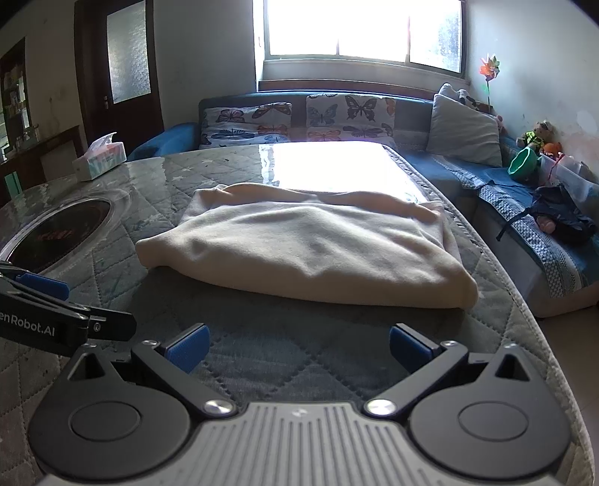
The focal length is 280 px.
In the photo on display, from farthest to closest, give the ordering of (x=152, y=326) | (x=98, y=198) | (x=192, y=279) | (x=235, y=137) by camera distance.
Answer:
(x=235, y=137)
(x=98, y=198)
(x=192, y=279)
(x=152, y=326)

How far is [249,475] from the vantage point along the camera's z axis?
0.04 m

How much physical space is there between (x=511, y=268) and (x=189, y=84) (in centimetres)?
232.4

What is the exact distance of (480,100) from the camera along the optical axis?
1910 millimetres

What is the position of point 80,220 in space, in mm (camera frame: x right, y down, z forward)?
(-354, -63, 342)

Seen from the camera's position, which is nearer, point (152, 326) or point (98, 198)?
point (152, 326)

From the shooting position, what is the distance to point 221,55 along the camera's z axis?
1527 mm

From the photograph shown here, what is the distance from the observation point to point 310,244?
0.719 feet

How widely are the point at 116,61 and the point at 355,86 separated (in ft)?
7.24

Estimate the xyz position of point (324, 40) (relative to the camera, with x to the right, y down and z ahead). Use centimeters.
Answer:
(23.5, -207.6, 203.0)

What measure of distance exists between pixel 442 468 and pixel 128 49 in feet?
9.70

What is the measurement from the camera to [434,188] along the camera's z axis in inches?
14.51

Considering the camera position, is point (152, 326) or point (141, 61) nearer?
point (152, 326)

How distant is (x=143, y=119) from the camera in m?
1.89

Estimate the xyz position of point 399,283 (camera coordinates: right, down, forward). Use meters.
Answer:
(0.068, 0.017, 0.180)

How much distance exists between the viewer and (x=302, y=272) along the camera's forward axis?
7.73 inches

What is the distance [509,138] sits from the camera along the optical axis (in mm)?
1552

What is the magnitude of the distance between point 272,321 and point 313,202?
0.479 ft

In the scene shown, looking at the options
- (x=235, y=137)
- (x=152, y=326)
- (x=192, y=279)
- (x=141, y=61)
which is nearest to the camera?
(x=152, y=326)

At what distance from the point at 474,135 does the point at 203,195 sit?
2023 millimetres

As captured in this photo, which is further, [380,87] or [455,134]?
[380,87]

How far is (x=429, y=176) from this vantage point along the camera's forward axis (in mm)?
1295

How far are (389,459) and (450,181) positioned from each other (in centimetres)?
153.7
